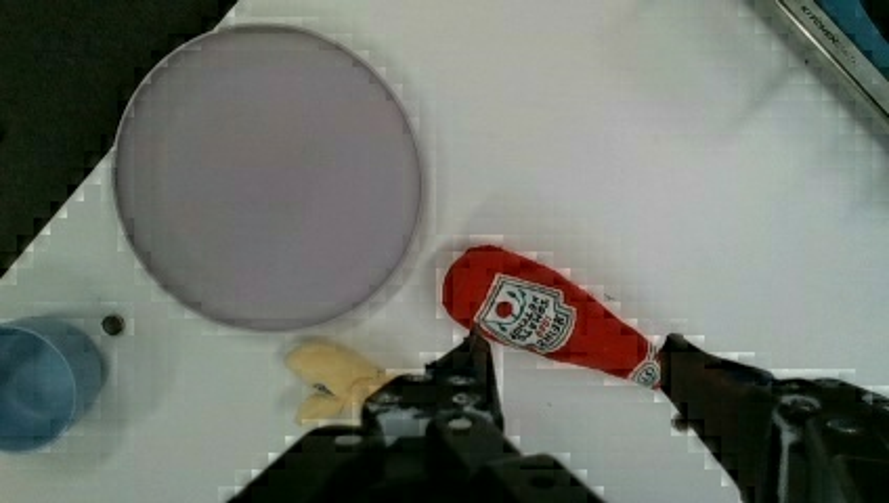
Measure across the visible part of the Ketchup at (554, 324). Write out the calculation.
True span ≈ 6.2 cm
Edges: (542, 356), (571, 282)
Apparent span = √((571 - 542)² + (356 - 282)²) = 79 px
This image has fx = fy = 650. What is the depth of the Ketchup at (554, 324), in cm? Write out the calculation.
Distance = focal length × true span / apparent span = 650 × 6.2 / 79 = 51.0 cm
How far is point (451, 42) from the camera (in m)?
0.55
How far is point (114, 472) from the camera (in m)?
0.53
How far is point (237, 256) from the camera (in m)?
0.53
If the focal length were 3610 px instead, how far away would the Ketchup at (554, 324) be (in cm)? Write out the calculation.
Distance = focal length × true span / apparent span = 3610 × 6.2 / 79 = 283.3 cm
